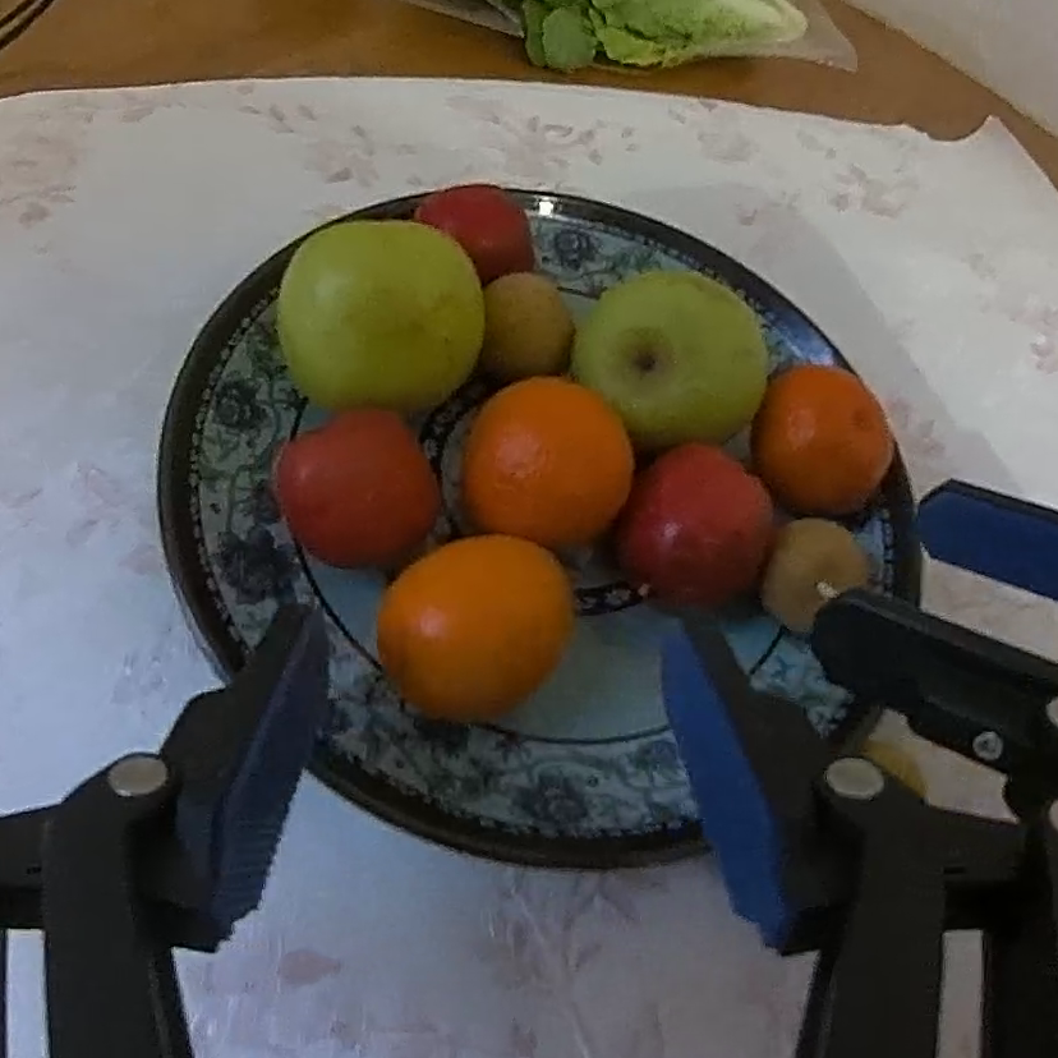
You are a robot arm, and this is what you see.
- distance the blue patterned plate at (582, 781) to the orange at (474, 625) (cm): 4
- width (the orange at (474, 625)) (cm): 4
